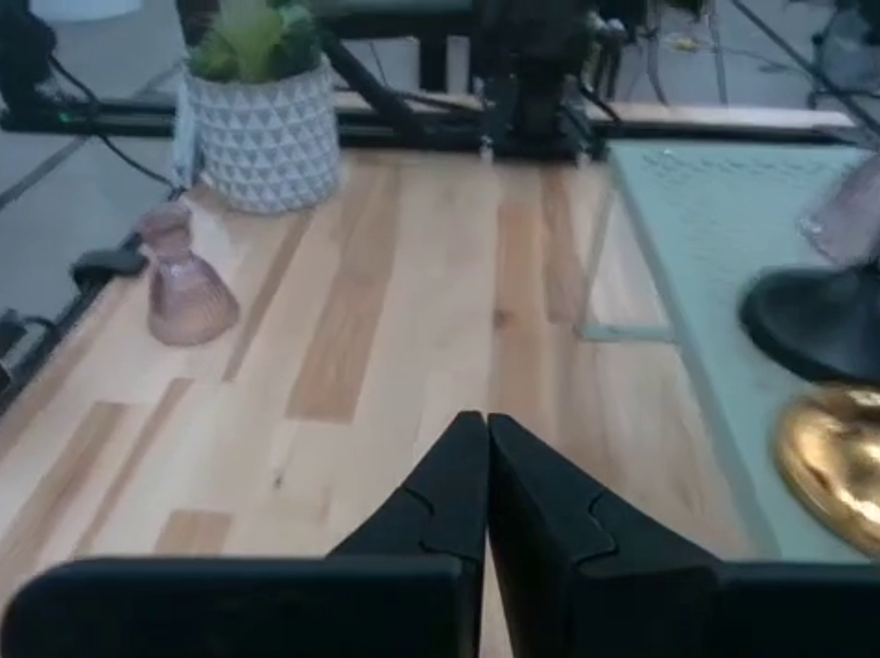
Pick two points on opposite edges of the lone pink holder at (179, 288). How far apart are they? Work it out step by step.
Physical size ≈ 9.8 cm
Edges: (142, 218), (207, 342)
Size in pixels = √((207 - 142)² + (342 - 218)²) = 140 px
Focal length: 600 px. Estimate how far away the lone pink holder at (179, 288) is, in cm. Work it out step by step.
Depth = focal length · physical size / size in pixels = 600 · 9.8 / 140 = 42.0 cm
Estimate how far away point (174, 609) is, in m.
0.035
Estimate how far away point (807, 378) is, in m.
0.213
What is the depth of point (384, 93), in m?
0.655
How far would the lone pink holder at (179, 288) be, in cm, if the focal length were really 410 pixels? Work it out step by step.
Depth = focal length · physical size / size in pixels = 410 · 9.8 / 140 = 28.7 cm
